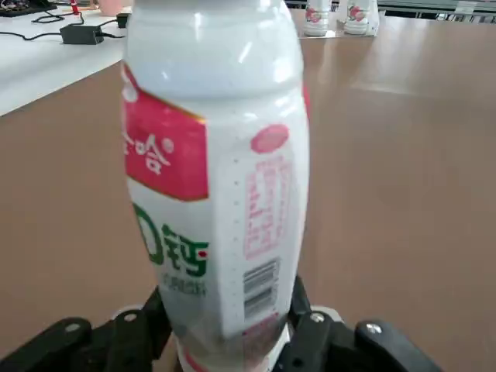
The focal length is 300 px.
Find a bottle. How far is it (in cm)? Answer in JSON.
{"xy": [215, 125], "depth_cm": 6.6}
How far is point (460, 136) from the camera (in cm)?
38.4
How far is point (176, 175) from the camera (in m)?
0.072
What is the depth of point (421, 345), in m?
0.179
